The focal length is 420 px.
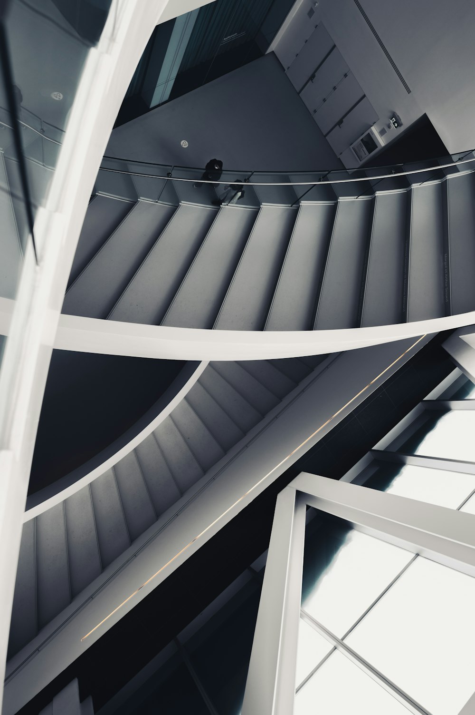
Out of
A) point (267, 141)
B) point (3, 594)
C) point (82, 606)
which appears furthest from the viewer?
point (267, 141)

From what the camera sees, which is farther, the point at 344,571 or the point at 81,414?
the point at 81,414

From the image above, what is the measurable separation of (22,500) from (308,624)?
4013mm

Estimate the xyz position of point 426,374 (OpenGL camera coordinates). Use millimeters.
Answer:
(3333, -293, -7441)

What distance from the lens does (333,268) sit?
5953 mm

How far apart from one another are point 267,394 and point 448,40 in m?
7.16

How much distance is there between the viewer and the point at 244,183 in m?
5.71

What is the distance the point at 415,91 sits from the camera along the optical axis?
8297 millimetres

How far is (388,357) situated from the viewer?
281 inches

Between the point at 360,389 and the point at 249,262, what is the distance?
2.86m

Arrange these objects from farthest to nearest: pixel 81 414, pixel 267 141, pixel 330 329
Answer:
pixel 267 141 → pixel 81 414 → pixel 330 329

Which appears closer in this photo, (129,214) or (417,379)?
(129,214)

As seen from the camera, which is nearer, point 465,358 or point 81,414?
point 465,358

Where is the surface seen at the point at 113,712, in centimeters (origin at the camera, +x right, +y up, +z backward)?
(-196, -561, -666)

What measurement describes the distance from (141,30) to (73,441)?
23.0 ft

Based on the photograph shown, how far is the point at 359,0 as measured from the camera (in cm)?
846

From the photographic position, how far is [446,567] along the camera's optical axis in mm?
4168

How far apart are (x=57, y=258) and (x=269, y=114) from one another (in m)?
9.83

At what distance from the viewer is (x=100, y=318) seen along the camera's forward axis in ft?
16.1

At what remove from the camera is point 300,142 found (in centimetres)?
1066

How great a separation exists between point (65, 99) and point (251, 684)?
5386 mm

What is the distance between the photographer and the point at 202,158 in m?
9.51

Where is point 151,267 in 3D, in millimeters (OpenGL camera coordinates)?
(-1107, 1165, -5441)
